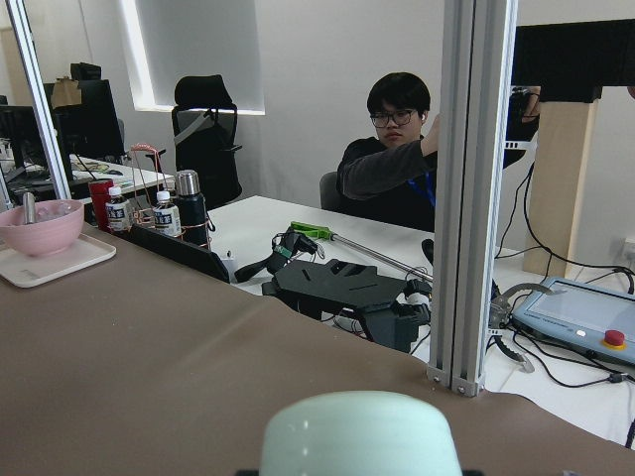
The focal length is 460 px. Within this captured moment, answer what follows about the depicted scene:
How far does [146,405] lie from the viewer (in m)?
0.598

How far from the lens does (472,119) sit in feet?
1.528

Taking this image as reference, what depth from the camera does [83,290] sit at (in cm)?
91.8

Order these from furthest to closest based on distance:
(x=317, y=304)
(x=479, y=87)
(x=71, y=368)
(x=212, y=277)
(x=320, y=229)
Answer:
(x=320, y=229)
(x=212, y=277)
(x=317, y=304)
(x=71, y=368)
(x=479, y=87)

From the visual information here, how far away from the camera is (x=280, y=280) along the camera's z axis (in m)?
0.868

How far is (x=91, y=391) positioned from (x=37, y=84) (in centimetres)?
91.0

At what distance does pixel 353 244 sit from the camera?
1.269 metres

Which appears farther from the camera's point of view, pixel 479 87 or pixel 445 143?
pixel 445 143

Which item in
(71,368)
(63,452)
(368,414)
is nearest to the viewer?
(368,414)

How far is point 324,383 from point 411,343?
0.281 metres

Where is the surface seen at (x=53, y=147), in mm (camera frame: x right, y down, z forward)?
(-714, -240, 1231)

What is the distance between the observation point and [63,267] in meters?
1.017

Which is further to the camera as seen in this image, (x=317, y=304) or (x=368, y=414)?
(x=317, y=304)

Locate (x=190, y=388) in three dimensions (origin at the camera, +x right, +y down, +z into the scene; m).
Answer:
(-0.175, 0.207, 0.624)

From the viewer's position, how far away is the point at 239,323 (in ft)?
2.509

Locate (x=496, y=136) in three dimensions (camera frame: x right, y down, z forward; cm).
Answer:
(17.7, -10.0, 45.7)

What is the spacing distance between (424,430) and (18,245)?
1.155 m

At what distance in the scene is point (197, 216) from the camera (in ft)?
3.971

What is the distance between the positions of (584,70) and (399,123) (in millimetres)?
665

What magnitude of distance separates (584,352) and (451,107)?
56.8cm

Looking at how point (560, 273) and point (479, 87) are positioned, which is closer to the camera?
point (479, 87)

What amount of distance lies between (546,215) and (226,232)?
911 millimetres

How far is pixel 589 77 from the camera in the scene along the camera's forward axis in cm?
89.3
